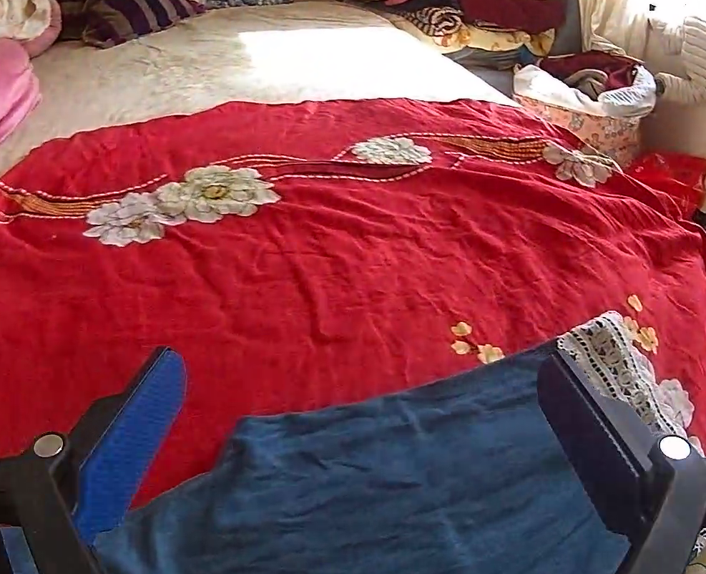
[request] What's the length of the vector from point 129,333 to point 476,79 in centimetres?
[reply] 87.6 cm
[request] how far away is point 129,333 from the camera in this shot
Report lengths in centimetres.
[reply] 30.0 cm
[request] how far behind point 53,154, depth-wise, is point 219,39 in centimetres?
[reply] 52.9 cm
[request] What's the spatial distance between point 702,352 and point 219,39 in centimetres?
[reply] 123.4 cm
